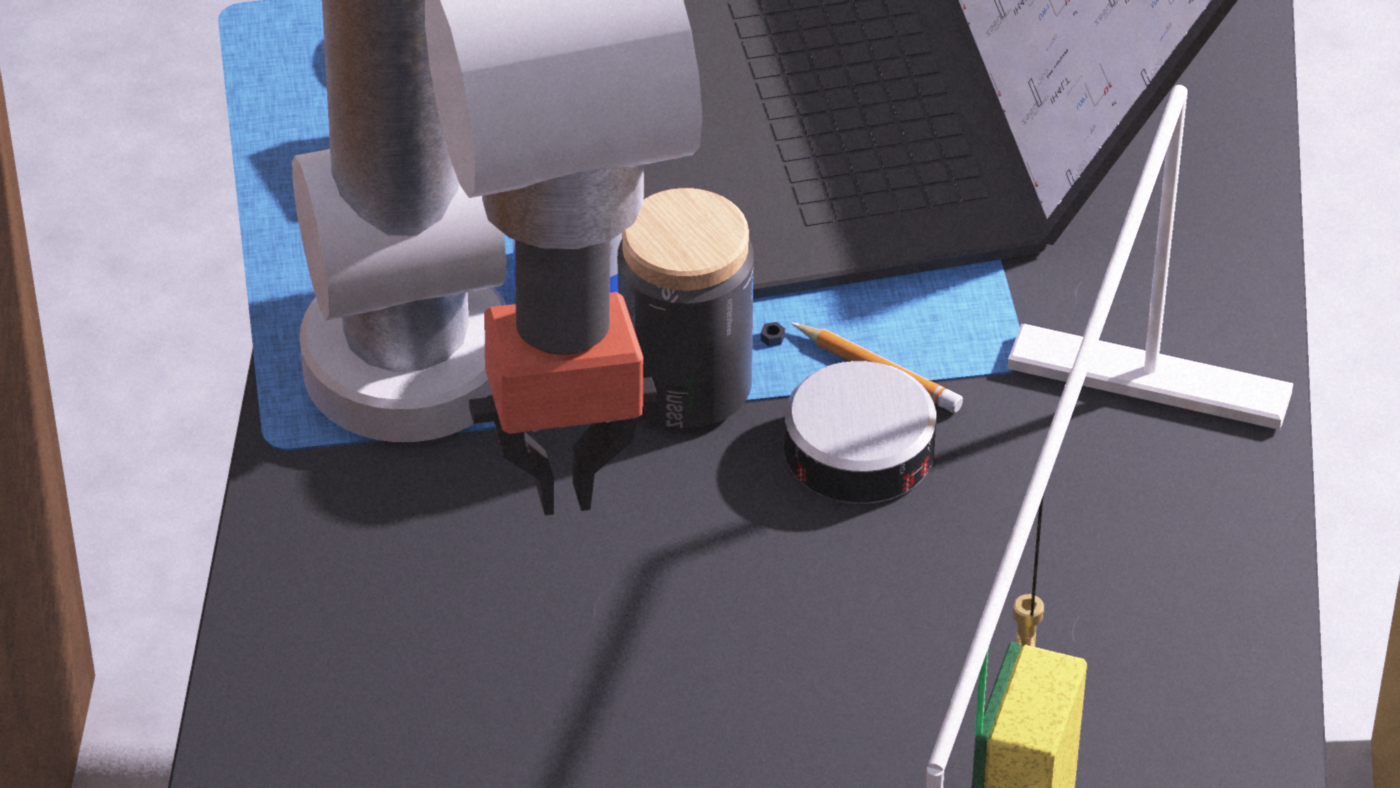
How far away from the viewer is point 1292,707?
2335mm

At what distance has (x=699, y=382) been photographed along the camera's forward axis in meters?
2.442

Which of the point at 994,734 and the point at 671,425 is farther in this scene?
the point at 671,425

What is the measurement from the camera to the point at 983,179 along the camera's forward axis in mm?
2602

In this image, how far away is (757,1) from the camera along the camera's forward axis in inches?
106.84

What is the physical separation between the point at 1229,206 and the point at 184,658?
120.9 cm

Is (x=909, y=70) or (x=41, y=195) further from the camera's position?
(x=41, y=195)

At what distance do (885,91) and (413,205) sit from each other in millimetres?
409

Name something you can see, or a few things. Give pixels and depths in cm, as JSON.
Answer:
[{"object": "jar", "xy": [690, 304], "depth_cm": 239.7}, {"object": "pen", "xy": [865, 355], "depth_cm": 250.2}]

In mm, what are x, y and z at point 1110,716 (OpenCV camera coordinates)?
(220, 173, 2331)

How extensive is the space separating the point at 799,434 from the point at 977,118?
12.02 inches

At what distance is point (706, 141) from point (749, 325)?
8.44 inches

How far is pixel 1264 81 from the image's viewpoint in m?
2.682

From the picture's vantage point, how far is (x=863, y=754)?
231.3cm

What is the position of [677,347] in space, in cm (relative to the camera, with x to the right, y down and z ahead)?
(-1.3, -2.6, 242.1)

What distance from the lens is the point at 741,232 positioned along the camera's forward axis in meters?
2.406

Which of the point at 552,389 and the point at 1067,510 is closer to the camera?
the point at 552,389

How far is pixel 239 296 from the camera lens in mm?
3797
